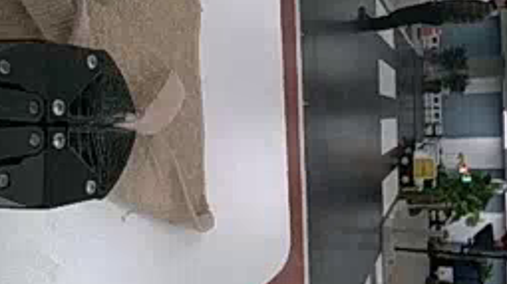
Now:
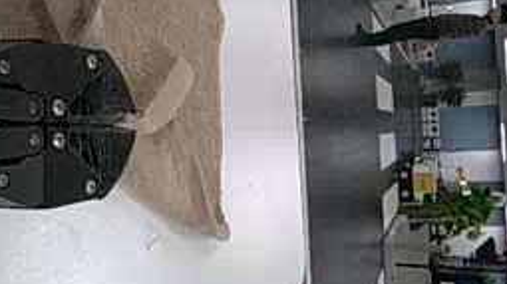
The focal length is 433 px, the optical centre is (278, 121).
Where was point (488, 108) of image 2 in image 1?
[491, 95]
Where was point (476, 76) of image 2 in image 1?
[480, 62]
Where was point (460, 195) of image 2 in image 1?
[460, 182]
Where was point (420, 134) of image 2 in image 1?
[422, 119]
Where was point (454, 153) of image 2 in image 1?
[456, 140]
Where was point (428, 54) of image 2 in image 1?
[433, 39]
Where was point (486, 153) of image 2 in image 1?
[488, 140]
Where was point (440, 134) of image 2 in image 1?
[442, 120]
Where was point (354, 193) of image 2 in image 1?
[353, 178]
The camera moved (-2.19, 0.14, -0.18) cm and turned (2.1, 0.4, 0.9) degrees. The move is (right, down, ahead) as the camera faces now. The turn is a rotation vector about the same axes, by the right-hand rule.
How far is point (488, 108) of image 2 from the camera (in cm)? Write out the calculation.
Match in image 1: (491, 95)
Lens distortion: small
Without the rotation = (491, 95) rotated by (-2.1, -0.4, -0.9) degrees = (487, 108)
Disparity in x = 487 − 488 = -1 px, too small to triangulate
Depth ≈ 1162.0 cm
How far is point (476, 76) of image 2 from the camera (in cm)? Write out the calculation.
Match in image 1: (480, 62)
Lens distortion: small
Without the rotation = (480, 62) rotated by (-2.1, -0.4, -0.9) degrees = (475, 75)
Disparity in x = 475 − 476 = -1 px, too small to triangulate
Depth ≈ 1163.8 cm
